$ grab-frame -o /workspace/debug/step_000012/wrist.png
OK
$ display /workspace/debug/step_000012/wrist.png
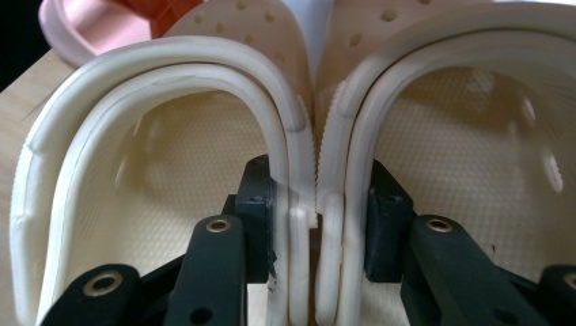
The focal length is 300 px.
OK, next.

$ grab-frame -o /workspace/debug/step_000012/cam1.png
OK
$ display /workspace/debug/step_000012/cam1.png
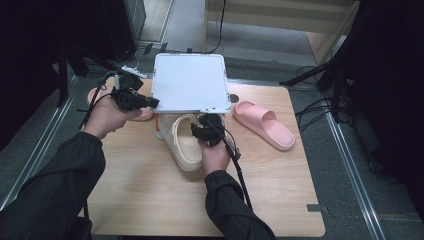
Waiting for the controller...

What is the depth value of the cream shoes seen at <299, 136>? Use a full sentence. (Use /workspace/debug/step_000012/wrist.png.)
The distance between the camera and the cream shoes seen at <299, 136> comes out to 85 mm.
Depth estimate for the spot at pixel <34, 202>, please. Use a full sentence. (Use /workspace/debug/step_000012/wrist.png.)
The distance between the lens and the spot at pixel <34, 202> is 106 mm.
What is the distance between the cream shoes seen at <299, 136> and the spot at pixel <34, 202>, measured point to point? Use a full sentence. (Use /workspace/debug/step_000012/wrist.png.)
The spot at pixel <34, 202> lies at a distance from the cream shoes seen at <299, 136> of about 99 mm.
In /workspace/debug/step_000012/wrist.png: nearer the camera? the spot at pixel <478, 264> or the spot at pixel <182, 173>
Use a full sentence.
When the spot at pixel <478, 264> and the spot at pixel <182, 173> are compared by distance to the camera, the closer is the spot at pixel <478, 264>.
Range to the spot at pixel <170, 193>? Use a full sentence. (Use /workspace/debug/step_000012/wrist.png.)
The spot at pixel <170, 193> lies at roughly 181 mm from the camera.
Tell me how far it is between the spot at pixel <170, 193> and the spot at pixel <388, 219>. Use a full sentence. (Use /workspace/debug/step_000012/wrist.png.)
The 3D distance between the spot at pixel <170, 193> and the spot at pixel <388, 219> comes to 143 mm.
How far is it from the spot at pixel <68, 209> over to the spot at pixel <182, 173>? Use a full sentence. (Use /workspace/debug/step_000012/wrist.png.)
The distance separating the spot at pixel <68, 209> and the spot at pixel <182, 173> is roughly 75 mm.
